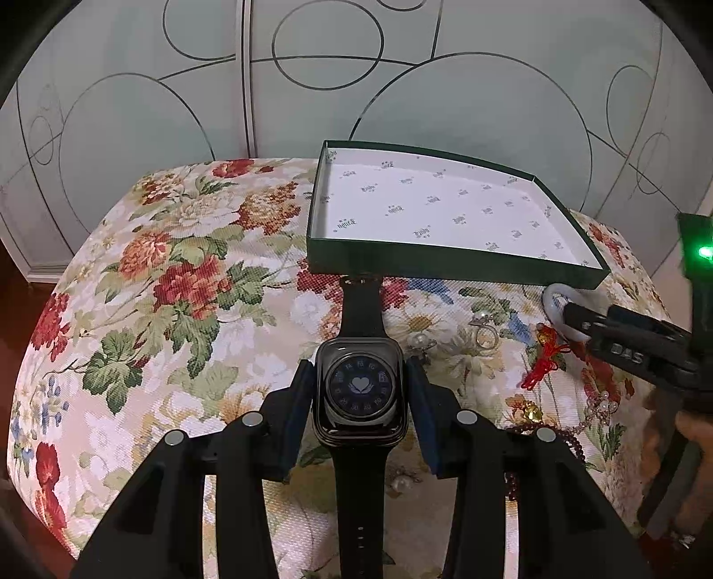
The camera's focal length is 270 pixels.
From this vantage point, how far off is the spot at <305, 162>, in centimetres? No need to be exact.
33 cm.
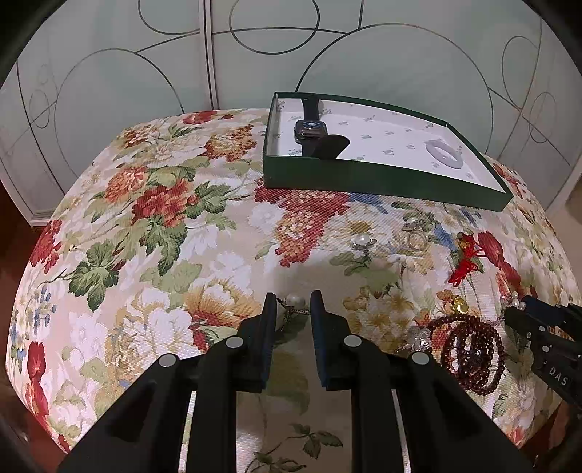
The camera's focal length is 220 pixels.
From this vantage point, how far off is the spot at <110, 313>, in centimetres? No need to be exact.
12 cm.
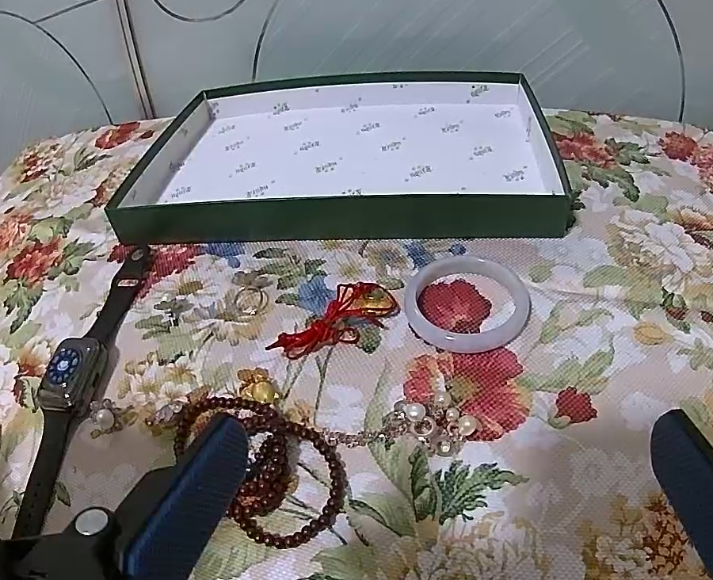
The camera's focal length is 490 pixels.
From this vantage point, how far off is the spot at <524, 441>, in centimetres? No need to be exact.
21 cm.
